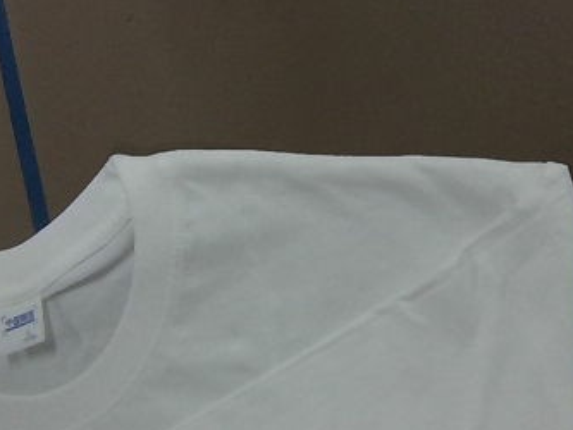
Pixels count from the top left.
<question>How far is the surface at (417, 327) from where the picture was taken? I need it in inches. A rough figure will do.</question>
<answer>~13 in</answer>
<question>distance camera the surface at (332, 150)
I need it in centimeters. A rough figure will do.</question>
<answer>~35 cm</answer>
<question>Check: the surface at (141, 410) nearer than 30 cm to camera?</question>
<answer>no</answer>
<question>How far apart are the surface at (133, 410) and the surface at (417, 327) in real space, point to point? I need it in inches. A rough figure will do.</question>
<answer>~6 in</answer>
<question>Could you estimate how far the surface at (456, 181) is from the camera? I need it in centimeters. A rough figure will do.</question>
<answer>~33 cm</answer>
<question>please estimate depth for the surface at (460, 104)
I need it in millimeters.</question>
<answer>~330 mm</answer>
